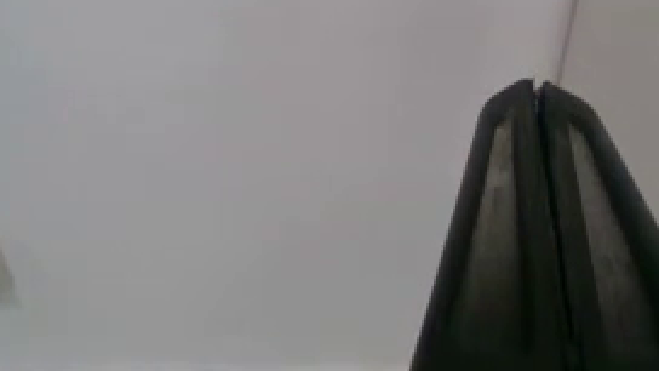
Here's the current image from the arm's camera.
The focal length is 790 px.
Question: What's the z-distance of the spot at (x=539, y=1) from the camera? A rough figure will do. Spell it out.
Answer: Fifty-four centimetres.

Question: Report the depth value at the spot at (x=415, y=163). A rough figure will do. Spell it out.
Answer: Sixty-six centimetres.

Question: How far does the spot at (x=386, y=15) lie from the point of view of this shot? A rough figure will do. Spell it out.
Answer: Fifty-six centimetres.

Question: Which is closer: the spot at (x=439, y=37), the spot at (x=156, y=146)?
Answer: The spot at (x=439, y=37).

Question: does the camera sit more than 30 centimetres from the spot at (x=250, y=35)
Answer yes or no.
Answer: Yes.

